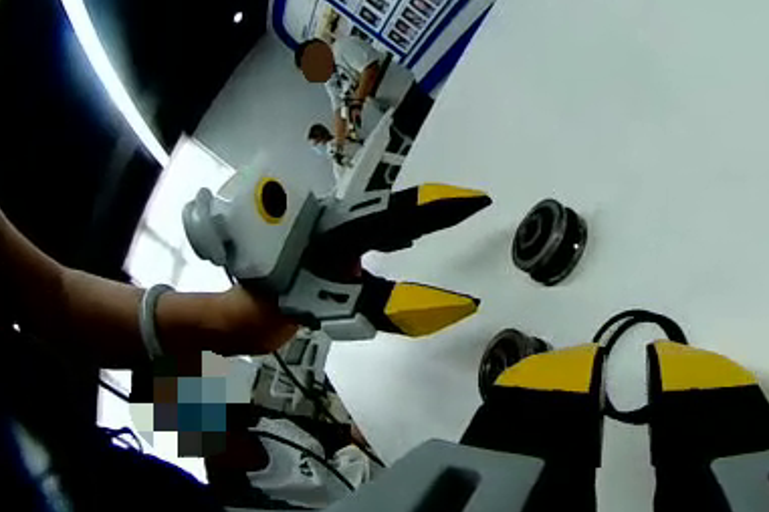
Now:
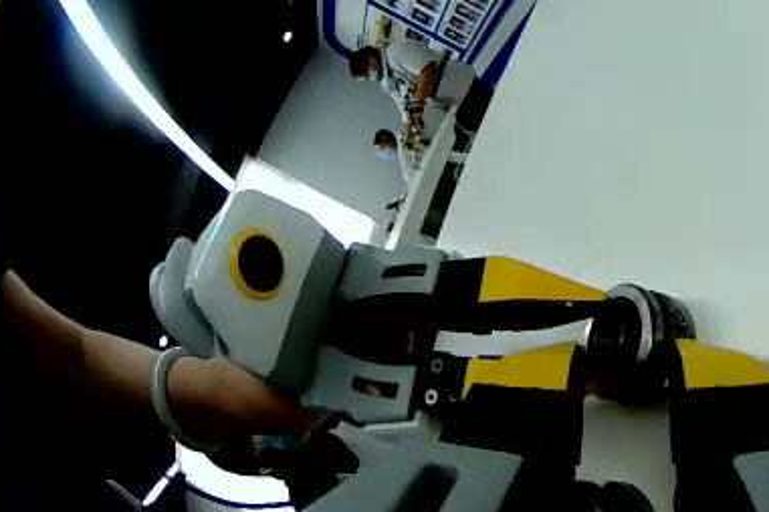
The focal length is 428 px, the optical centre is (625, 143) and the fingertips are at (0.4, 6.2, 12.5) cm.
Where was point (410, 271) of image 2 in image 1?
[369, 203]
